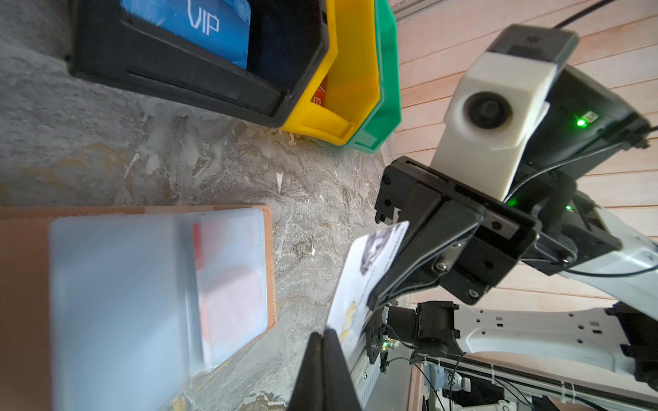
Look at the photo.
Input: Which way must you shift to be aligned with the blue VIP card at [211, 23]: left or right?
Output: left
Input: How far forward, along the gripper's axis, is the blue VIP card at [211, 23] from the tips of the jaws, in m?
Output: 0.118
